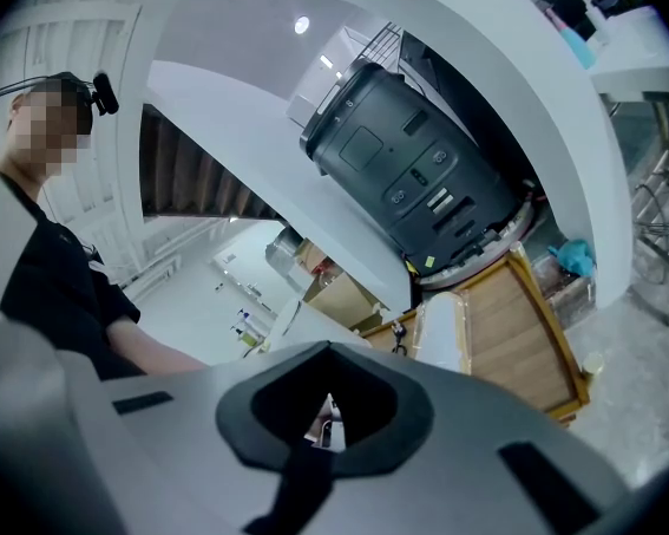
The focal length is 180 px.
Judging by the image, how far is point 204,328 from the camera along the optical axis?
213.9 cm

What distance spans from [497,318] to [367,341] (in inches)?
13.31

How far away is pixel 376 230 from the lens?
1.11m

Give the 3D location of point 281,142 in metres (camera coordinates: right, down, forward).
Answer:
(-0.376, -0.874, 1.061)

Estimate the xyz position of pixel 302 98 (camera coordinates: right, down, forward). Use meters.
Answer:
(-0.335, -1.734, 1.388)

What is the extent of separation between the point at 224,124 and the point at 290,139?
1.725 ft

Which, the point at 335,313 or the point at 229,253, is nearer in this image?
the point at 335,313

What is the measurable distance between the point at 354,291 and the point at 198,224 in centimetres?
261.3

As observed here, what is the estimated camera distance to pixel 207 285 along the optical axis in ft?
7.98

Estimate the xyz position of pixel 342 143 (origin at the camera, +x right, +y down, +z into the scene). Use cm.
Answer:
(3.3, -50.1, 62.8)

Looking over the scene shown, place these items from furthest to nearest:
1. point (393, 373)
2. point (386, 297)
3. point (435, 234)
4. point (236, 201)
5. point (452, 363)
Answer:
point (236, 201), point (386, 297), point (435, 234), point (452, 363), point (393, 373)

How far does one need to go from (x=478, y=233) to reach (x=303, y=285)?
124.5 cm

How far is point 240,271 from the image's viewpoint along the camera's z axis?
2.76 meters

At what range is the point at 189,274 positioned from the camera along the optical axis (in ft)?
7.69

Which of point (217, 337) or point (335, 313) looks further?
point (217, 337)

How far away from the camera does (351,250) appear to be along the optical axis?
31.01 inches

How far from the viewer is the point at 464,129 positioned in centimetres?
65.9

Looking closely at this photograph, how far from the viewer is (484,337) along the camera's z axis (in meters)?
0.24

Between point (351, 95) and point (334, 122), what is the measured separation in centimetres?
12.7

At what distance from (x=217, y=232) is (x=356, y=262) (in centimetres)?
303.7

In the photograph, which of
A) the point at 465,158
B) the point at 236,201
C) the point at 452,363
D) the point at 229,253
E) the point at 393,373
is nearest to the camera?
the point at 393,373

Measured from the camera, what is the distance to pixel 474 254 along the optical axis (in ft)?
2.15

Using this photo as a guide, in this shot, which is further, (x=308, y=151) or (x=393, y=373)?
(x=308, y=151)
